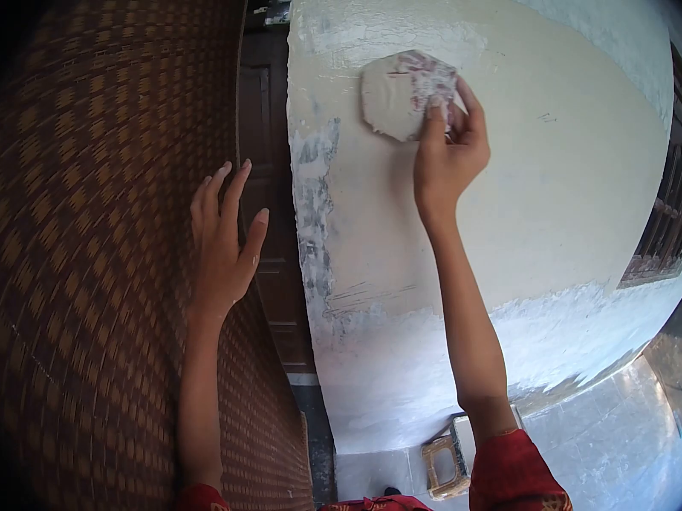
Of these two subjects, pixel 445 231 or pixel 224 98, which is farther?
pixel 224 98

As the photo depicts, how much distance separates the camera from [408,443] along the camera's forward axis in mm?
1106

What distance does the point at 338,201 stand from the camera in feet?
1.141

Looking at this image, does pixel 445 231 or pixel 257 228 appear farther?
pixel 257 228

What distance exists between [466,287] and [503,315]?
0.349 metres

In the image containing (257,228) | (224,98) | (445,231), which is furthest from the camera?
(224,98)

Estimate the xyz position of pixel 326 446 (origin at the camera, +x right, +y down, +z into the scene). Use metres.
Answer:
(-0.108, 1.126, 1.246)

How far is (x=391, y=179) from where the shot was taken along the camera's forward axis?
324 millimetres

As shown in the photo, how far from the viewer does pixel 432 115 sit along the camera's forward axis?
0.705 ft

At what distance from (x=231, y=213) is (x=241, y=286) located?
0.080 meters

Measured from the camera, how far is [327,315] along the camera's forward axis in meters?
0.478

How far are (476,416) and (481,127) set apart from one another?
12.45 inches

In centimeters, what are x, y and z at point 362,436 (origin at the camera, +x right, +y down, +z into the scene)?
(8.0, 80.2, 95.7)

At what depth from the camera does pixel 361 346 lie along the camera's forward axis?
538 mm

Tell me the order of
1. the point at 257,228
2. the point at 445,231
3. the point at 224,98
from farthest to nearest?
the point at 224,98, the point at 257,228, the point at 445,231

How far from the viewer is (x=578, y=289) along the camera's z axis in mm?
464

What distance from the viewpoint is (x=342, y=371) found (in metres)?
0.596

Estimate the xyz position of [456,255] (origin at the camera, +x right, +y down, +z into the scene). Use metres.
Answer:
(0.116, 0.000, 0.246)

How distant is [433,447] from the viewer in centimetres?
103.2

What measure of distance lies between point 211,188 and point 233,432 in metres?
0.452

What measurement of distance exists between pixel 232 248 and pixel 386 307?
11.87 inches

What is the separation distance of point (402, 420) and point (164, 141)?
1.079 metres
